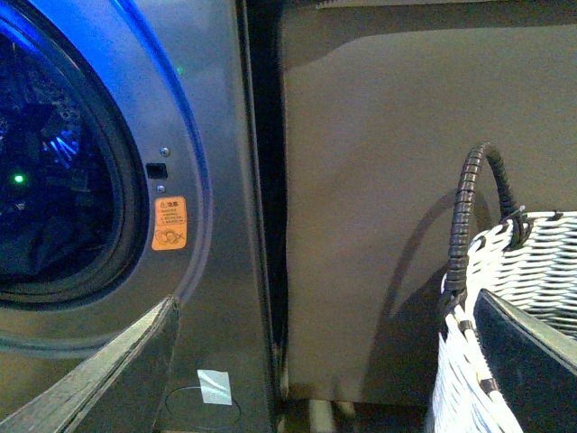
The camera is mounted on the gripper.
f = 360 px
Need depth of the spot at pixel (x=287, y=327) from the camera. Answer in mm. Roughly 444 mm.
Which of the black handle @ (x=462, y=226) and the white woven basket @ (x=531, y=271) is the camera farther from? Probably the white woven basket.
What's the length of the vector from the black handle @ (x=462, y=226) to the white woven basket @ (x=531, y=271)? Answer in mm. approx 195 mm
Find the real distance, not the image one, between the spot at pixel (x=287, y=327) and the spot at pixel (x=539, y=156). Answer in mm. About 319 mm, straight-line.
What's the range from the camera to the spot at pixel (x=224, y=193)? Answer in mm. Somewhere near 329 mm.
